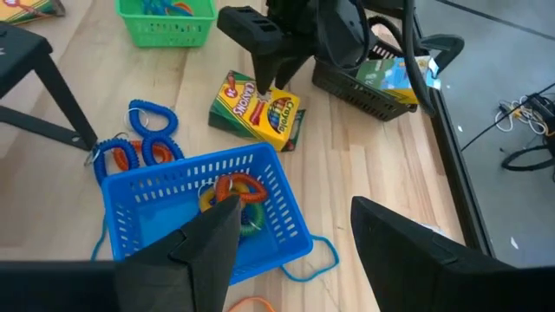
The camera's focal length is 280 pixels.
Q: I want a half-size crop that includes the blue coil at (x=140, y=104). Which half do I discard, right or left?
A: right
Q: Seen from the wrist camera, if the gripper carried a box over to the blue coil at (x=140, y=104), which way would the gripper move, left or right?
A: left
